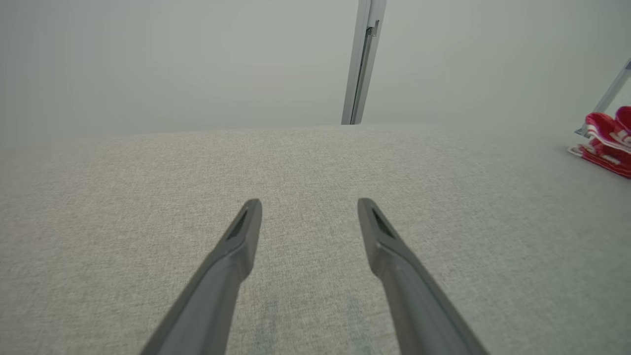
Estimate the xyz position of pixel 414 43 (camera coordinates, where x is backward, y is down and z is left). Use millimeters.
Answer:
(-627, -380, -258)

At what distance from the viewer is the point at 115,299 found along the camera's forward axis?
0.456 ft

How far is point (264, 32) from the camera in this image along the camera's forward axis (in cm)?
53.2

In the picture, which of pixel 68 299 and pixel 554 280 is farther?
pixel 554 280

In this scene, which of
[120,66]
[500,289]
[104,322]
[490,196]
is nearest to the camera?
[104,322]

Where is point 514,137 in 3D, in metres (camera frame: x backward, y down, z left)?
(-0.390, -0.083, -0.329)

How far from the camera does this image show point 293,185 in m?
0.24

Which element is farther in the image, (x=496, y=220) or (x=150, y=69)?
(x=150, y=69)

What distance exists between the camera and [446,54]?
0.66 metres

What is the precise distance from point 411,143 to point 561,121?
1018mm

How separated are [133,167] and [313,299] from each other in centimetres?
23.9

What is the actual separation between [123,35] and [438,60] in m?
0.76

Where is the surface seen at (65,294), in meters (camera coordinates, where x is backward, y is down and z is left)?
(-0.139, 0.066, 0.153)

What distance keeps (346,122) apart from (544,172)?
1.625 feet

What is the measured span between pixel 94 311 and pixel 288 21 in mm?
597

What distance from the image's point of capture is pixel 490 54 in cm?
68.4

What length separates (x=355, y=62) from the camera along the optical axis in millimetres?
622

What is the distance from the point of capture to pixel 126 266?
0.513 feet

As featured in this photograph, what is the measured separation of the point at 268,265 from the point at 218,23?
55.1 cm

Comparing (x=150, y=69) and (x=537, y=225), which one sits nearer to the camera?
(x=537, y=225)

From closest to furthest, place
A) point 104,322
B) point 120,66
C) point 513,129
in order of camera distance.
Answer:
point 104,322 → point 513,129 → point 120,66

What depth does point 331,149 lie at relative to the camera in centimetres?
30.7

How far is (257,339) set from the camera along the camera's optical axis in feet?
0.42
